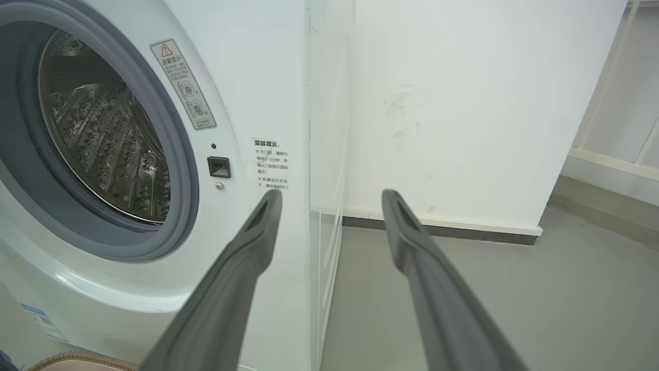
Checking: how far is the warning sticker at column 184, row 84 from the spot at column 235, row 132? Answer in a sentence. As the crow flies, the warning sticker at column 184, row 84 to the spot at column 235, row 132 is 0.070 m.
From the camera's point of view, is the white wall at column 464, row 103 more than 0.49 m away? yep
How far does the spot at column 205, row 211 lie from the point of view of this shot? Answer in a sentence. The camera depth at the spot at column 205, row 211 is 0.295 m.
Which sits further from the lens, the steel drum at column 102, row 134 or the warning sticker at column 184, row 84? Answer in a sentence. Seen from the camera, of the warning sticker at column 184, row 84 and the steel drum at column 102, row 134 the further one is the steel drum.
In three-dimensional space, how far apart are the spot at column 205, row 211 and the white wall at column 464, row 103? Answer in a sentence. The 3D distance between the spot at column 205, row 211 and the white wall at column 464, row 103 comes to 0.752 m.
